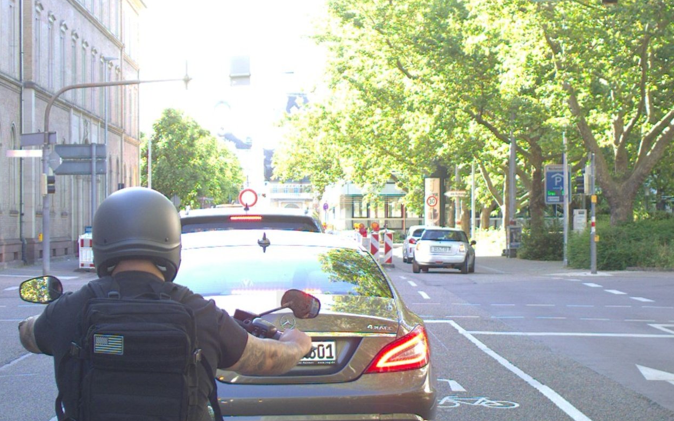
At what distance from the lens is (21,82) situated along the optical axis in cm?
5727

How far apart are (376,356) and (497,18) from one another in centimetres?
4872

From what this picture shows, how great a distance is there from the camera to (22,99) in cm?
5727

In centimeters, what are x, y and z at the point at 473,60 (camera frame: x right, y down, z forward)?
(521, -570, 7080)

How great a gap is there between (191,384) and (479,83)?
65.9 m

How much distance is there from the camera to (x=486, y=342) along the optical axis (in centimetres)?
2275

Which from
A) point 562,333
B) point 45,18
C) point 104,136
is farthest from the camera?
point 104,136

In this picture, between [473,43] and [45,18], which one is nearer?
[45,18]

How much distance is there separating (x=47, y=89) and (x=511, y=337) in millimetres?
39002

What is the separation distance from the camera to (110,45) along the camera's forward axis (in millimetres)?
78638

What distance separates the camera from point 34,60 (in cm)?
6016

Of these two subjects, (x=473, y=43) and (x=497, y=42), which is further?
(x=473, y=43)

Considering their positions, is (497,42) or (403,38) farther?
(403,38)

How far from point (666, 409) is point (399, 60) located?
61823mm

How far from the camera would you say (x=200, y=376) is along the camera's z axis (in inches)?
197

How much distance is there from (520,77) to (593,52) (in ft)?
18.1

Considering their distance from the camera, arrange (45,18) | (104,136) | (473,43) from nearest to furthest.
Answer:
(45,18), (473,43), (104,136)

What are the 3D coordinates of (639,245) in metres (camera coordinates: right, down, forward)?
(9.04, 1.04, 55.18)

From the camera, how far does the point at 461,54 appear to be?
7073cm

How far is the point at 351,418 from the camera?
9.62 m

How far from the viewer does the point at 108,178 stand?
254ft

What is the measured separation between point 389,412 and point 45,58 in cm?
5227

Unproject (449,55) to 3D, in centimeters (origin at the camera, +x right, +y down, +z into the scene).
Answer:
(433, -595, 7107)
